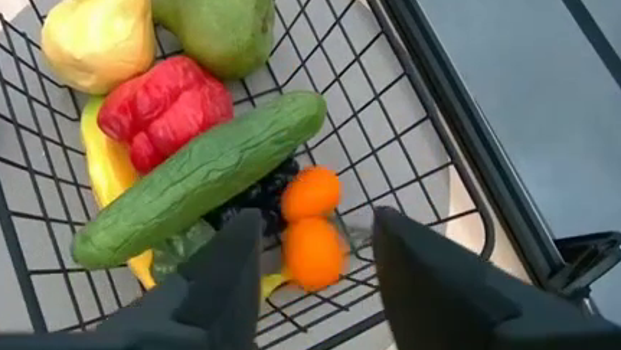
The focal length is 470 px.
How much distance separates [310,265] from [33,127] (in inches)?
8.91

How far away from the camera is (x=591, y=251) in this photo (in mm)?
318

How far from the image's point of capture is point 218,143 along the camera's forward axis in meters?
0.24

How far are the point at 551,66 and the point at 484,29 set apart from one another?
0.24 metres

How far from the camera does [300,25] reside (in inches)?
15.25

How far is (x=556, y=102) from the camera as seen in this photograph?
1498mm

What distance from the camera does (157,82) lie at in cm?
26.3

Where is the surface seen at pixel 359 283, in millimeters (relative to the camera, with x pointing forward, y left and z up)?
(338, -34, -76)

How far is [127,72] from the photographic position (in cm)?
28.8

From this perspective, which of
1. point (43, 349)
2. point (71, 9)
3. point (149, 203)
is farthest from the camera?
point (71, 9)

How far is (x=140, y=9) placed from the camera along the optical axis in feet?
0.94

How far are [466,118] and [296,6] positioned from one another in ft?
0.55

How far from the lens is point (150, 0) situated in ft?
1.06

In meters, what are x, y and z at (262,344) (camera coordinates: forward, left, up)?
(0.324, 0.033, -0.116)

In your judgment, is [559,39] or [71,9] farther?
[559,39]

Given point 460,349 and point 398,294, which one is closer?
point 460,349

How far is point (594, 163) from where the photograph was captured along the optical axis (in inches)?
57.86

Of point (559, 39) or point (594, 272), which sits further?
point (559, 39)

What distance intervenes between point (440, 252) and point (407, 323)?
0.02 meters

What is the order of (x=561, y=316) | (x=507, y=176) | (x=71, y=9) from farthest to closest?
(x=507, y=176), (x=71, y=9), (x=561, y=316)

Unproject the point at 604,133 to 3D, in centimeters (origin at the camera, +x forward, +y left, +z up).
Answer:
(151.0, -91.2, 13.2)

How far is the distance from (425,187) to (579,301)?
0.12 metres

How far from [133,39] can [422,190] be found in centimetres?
23.9
